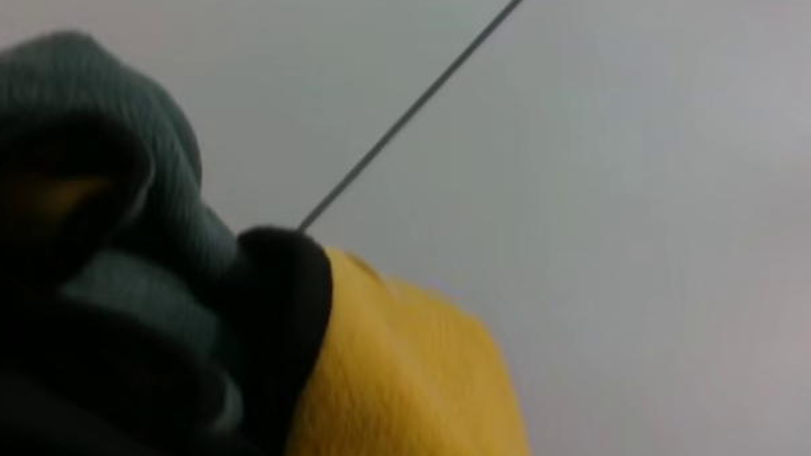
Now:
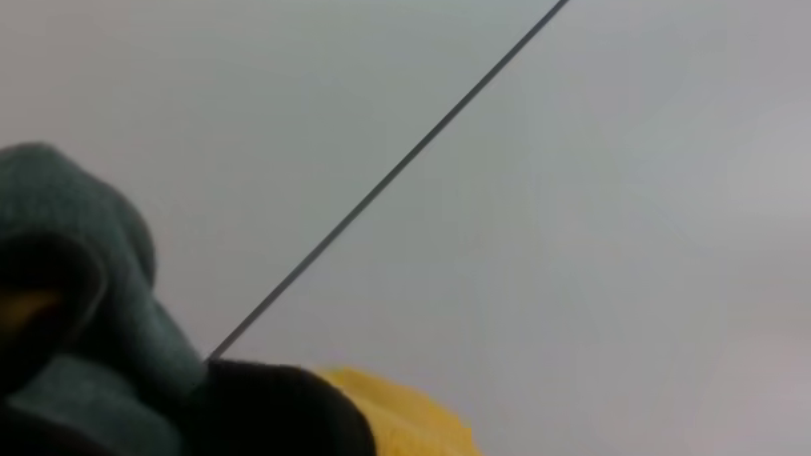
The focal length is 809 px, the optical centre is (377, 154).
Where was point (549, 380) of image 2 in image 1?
[596, 296]
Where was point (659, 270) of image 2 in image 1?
[711, 185]
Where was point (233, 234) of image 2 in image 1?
[274, 148]
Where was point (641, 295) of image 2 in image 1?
[691, 210]
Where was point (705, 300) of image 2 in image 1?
[757, 216]
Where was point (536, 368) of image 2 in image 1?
[583, 284]
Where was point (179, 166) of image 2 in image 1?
[216, 79]
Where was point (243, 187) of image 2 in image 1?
[282, 101]
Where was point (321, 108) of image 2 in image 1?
[361, 19]
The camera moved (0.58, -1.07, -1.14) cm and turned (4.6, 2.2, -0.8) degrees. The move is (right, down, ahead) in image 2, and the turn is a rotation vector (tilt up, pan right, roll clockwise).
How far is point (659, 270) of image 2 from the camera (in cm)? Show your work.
In image 1: (711, 185)
Lens distortion: small
With the camera's turn undone = (711, 185) rotated by (-4.6, -2.2, 0.8) degrees = (676, 254)
Shift in x = 676 − 659 = 17 px
Pixels from centre = 676 − 377 = 299 px
Depth = (focal length × move right − pixels from centre × move ahead) ÷ shift = (809 × 0.58 − 299 × (-1.14)) ÷ 17 = (469.22 − (-340.86)) ÷ 17 = 810.08 ÷ 17 = 47.7 cm
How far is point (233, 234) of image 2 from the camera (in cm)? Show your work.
In image 1: (274, 148)
Lens distortion: small
With the camera's turn undone = (274, 148) rotated by (-4.6, -2.2, 0.8) degrees = (242, 212)
Shift in y = 212 − 234 = -22 px
Pixels from centre = 212 − 154 = 58 px
Depth = (focal length × move down − pixels from centre × move ahead) ÷ shift = (809 × (-1.07) − 58 × (-1.14)) ÷ (-22) = (-865.63 − (-66.12)) ÷ (-22) = -799.51 ÷ (-22) = 36.3 cm
